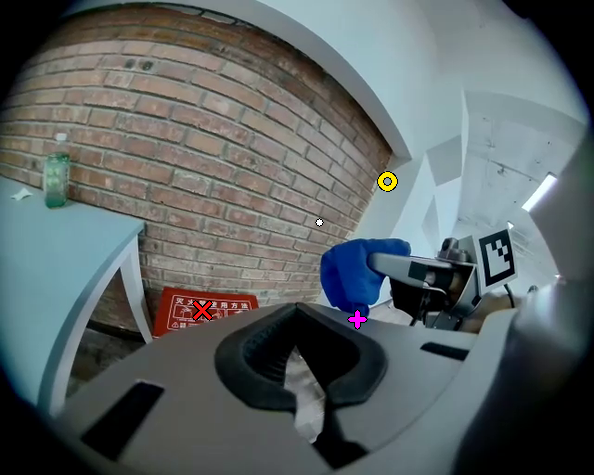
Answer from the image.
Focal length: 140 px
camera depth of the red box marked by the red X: 38.9 cm.
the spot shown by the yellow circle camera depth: 68.7 cm.
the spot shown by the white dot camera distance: 63.7 cm.
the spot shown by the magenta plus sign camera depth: 7.5 cm.
